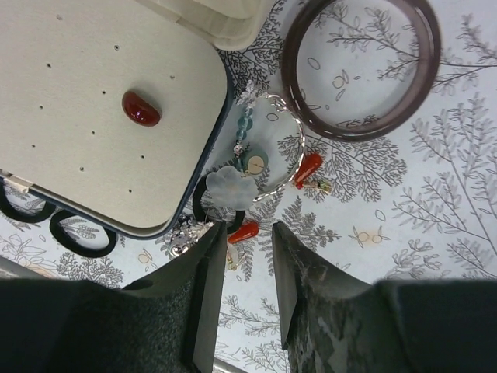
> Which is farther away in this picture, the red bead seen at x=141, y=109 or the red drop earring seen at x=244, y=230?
the red drop earring
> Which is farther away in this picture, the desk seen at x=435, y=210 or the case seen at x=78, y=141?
the desk
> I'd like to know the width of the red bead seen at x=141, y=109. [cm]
1.1 cm
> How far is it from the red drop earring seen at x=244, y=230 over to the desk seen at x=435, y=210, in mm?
119 mm
